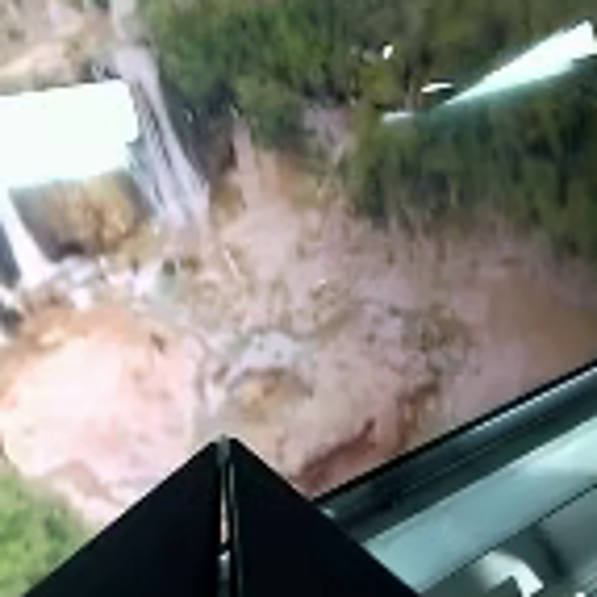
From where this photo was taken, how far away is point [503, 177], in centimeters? 63
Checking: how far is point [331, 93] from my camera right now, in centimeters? 55
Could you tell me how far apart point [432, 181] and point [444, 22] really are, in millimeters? 97
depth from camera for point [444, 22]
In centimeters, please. 61
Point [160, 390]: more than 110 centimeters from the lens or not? no
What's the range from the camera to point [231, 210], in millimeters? 510
